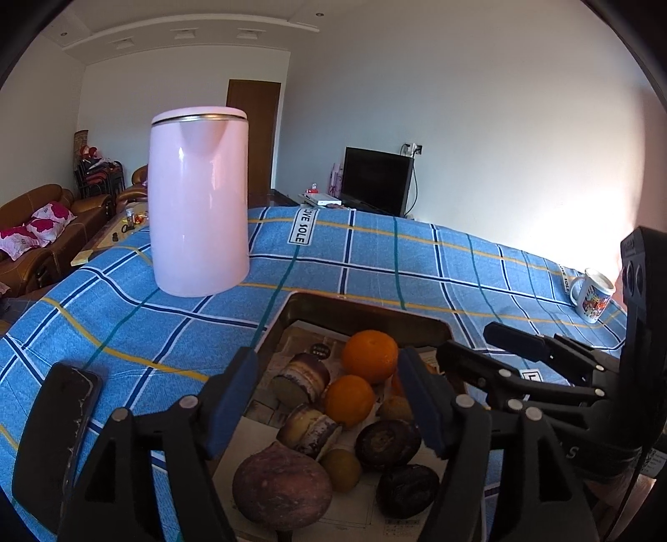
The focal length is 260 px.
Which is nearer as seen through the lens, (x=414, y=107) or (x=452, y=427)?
(x=452, y=427)

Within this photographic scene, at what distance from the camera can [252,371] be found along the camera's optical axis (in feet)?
0.337

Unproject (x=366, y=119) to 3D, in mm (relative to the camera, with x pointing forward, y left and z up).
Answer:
(1923, -358, 1492)

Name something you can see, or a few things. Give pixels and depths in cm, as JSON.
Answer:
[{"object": "pink kettle", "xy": [198, 200], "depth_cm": 23.3}, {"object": "blue checked cloth", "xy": [417, 259], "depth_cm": 39.9}, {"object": "tin", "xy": [363, 311], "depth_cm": 22.7}]

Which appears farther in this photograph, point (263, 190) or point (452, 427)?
point (263, 190)

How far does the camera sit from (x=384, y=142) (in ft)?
5.931

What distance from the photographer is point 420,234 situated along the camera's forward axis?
42.6 centimetres

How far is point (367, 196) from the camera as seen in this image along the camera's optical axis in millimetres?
1876

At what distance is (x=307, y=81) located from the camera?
268.9 centimetres

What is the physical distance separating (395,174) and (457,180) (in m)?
0.420

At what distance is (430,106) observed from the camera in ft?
4.344

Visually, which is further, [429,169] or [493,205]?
[429,169]

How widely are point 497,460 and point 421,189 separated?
5.768 ft

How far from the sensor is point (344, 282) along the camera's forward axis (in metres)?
0.344

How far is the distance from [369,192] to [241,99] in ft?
10.335

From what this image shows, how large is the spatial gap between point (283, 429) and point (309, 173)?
327.5 cm

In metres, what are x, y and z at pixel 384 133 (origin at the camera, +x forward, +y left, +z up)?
(1.780, -0.475, 1.240)

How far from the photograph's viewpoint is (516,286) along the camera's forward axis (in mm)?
391
